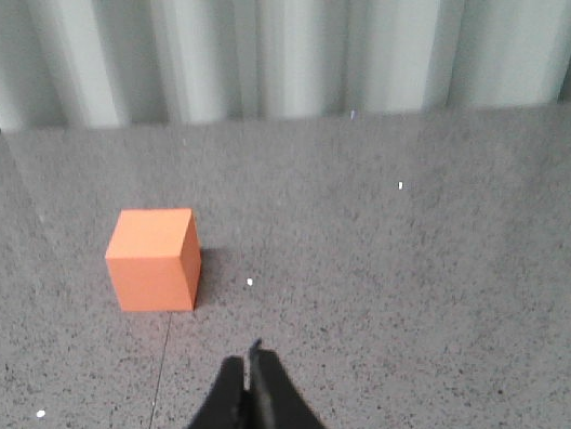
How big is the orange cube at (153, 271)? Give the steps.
Real span: about 8.5 cm
Opposite edges: (153, 209), (153, 311)
Span in the image = 311 - 209 = 102 px
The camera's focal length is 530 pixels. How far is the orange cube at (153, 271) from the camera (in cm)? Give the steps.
Depth = focal length * real span / span in the image = 530 * 8.5 / 102 = 44.2 cm
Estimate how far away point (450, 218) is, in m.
0.51
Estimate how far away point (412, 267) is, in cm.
46.3
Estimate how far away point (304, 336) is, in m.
0.41
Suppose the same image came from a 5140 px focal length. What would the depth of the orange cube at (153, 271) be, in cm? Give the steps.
Depth = focal length * real span / span in the image = 5140 * 8.5 / 102 = 428.3 cm
